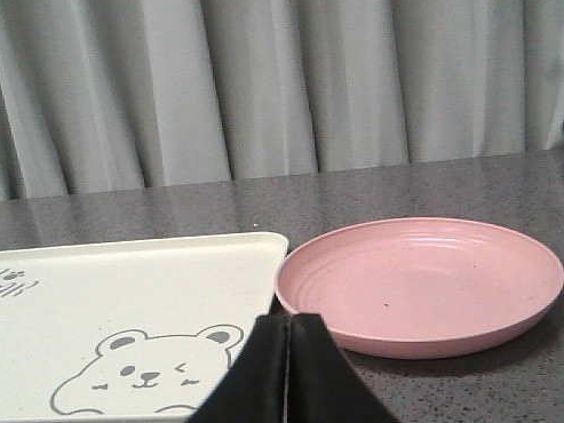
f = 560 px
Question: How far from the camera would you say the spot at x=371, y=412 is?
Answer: That's 80 millimetres.

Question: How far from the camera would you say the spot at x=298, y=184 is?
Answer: That's 764 millimetres.

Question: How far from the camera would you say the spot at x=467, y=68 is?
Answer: That's 759 millimetres.

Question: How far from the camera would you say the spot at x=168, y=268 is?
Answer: That's 523 millimetres.

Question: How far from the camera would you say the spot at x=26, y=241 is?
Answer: That's 669 millimetres.

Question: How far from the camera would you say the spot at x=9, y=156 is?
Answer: That's 874 millimetres.

